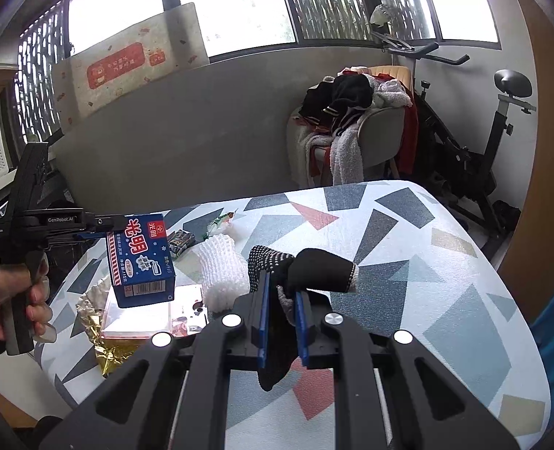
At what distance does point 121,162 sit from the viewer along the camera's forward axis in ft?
3.232

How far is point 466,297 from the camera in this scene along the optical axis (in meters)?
0.194

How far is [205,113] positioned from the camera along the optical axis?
103.6 centimetres

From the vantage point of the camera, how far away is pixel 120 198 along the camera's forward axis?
1063 mm

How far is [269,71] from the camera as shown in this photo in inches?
40.06

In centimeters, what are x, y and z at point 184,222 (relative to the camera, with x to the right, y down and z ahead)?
(-23.4, -0.6, 53.9)

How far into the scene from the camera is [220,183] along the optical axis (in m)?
1.250

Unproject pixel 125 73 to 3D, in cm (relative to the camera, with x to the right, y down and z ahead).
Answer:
(-87.2, -86.0, 83.9)

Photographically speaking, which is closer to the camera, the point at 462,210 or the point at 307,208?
the point at 307,208

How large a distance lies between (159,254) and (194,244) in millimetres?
209

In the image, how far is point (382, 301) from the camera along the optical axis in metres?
0.238

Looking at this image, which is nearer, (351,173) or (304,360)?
(304,360)

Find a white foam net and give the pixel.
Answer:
(222, 277)

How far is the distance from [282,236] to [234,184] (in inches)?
37.42

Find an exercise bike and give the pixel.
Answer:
[481,152]

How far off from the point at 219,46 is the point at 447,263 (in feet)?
4.865

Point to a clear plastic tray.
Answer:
(152,317)

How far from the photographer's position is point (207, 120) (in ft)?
3.471

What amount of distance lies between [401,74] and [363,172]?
57.5 centimetres

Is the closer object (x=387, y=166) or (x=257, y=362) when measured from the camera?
(x=257, y=362)
